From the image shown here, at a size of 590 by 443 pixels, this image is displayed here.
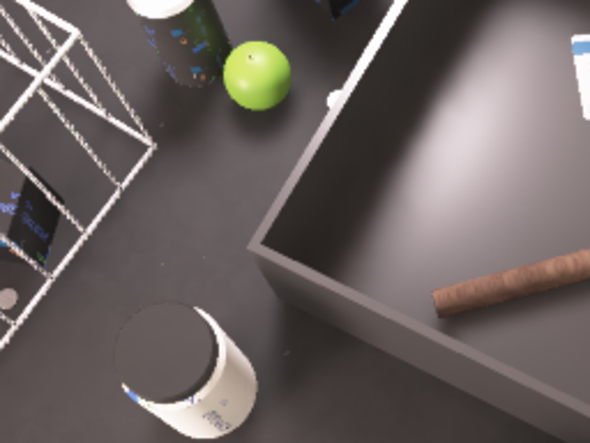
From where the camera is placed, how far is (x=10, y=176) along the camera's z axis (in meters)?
0.950

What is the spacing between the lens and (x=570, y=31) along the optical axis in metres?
0.992

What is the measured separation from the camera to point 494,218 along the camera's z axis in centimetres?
93.5

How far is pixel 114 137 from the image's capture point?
1.038m

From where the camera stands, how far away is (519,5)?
3.320 ft

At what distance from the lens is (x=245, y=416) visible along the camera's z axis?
35.45 inches
